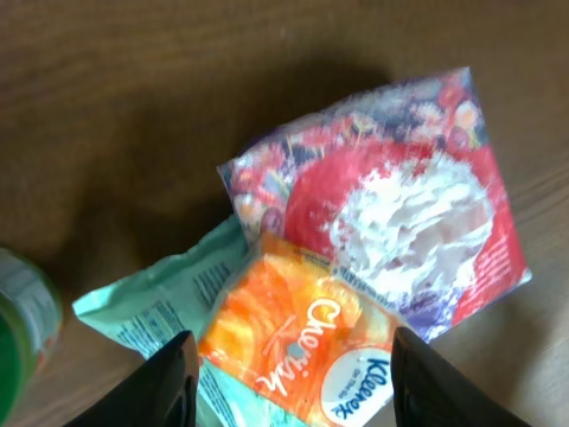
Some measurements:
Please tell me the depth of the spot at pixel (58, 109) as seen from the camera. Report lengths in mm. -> 184 millimetres.
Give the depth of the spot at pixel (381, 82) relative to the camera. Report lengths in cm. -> 23 centimetres.
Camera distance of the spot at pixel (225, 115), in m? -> 0.21 metres.
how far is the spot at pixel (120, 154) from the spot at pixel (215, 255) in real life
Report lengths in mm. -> 69 millimetres.
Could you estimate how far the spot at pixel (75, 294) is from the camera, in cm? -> 19 centimetres.
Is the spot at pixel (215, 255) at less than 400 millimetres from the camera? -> Yes.
